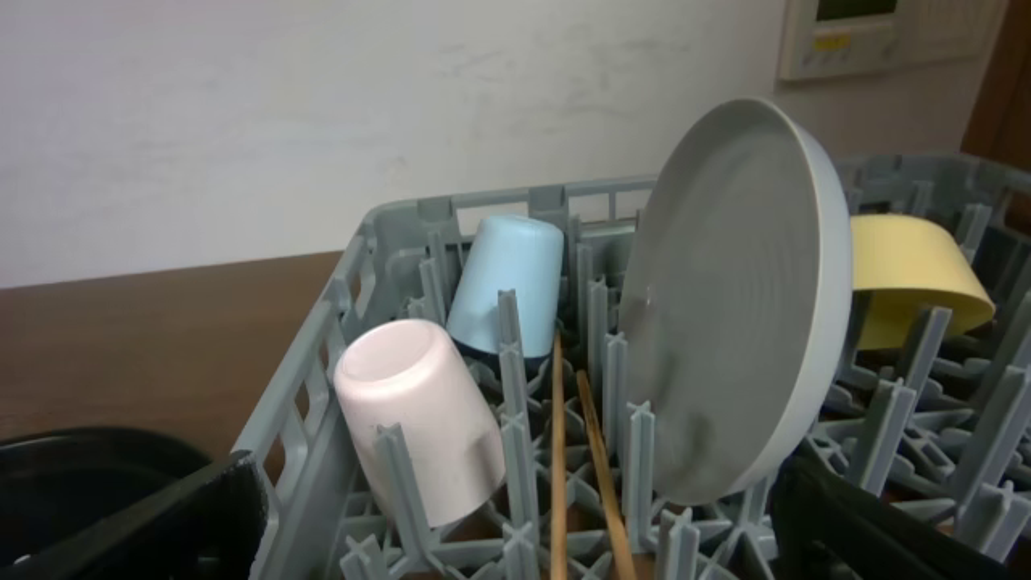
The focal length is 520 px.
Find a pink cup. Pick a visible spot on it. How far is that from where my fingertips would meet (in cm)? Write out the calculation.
Where the fingertips would meet: at (509, 480), depth ≈ 9.5 cm
Pink cup: at (418, 410), depth ≈ 23.5 cm
Ahead = object depth − fingertip depth = 23.5 − 9.5 = 14.0 cm
Right of the fingertips ≈ -4.1 cm
Down from the fingertips ≈ 2.0 cm
Straight-line distance = √(ahead² + right² + down²) = √(14.0² + (-4.1)² + 2.0²) = 14.7 cm
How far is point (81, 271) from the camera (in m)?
0.624
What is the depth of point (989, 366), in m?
0.317
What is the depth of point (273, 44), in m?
0.522
